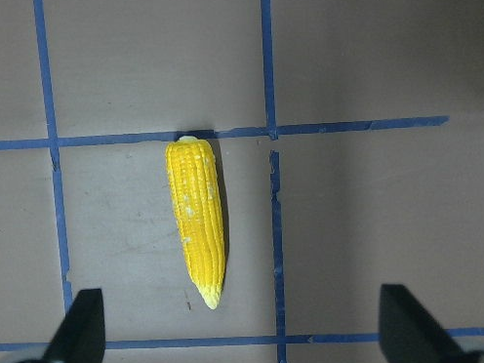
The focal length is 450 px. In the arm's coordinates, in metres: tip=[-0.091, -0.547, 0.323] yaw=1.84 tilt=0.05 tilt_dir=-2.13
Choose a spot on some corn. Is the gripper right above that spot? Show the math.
Corn: pixel (198, 216)
Spot straight below the gripper: (226, 164)
Gap right in the picture ≈ -0.030 m
Gap up in the picture ≈ -0.047 m
Picture right, in the arm's axes = (cos(yaw), sin(yaw)) = (cos(1.84), sin(1.84)) = (-0.266, 0.964)
Picture up, in the arm's axes = (-sin(yaw), cos(yaw)) = (-0.964, -0.266)
Move = gap right × picture right + gap up × picture up = -0.030 × (-0.266, 0.964) + (-0.047) × (-0.964, -0.266) = (0.053, -0.016) m
New position = tip + move = (-0.091, -0.547) + (0.053, -0.016) = (-0.038, -0.563) m
Distance to move = √(0.053² + (-0.016)²) = 0.055 m
Lined up (within 0.02 m)? 0.055 ≥ 0.02, so no
